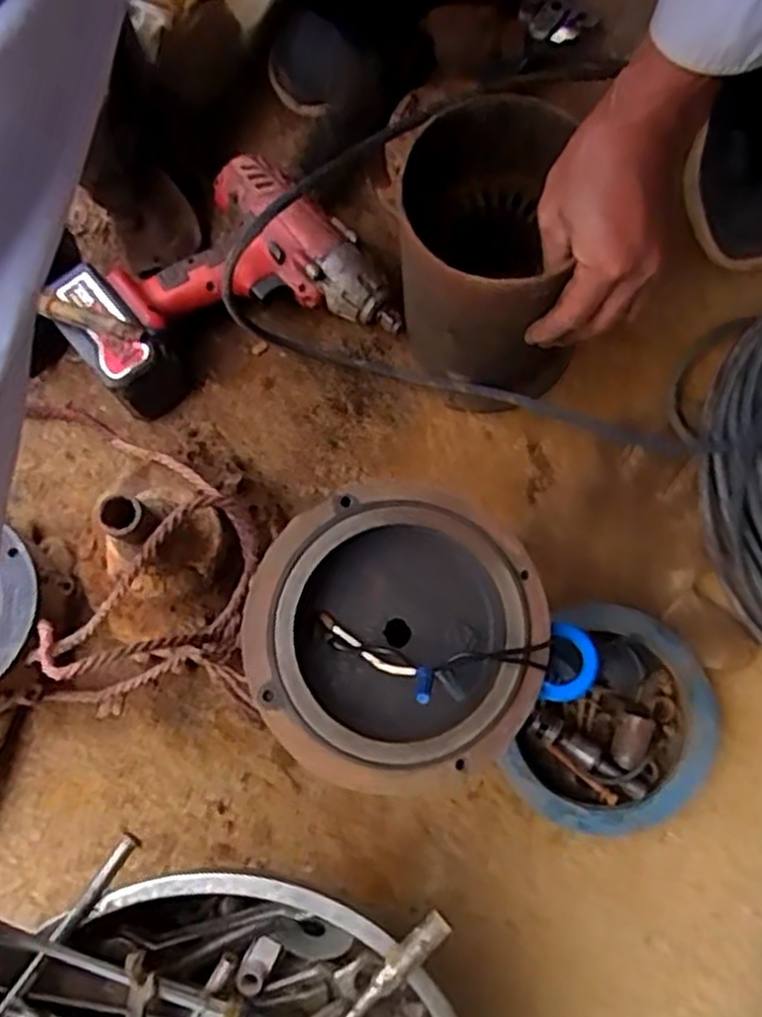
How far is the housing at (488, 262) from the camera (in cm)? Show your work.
Edges: (492, 94), (484, 386)
Actual size ≈ 21.0 cm
Size in pixels = √((492 − 484)² + (386 − 94)²) = 292 px
Focal length ≈ 790 px
Depth = focal length × actual size / size in pixels = 790 × 21.0 / 292 = 56.8 cm
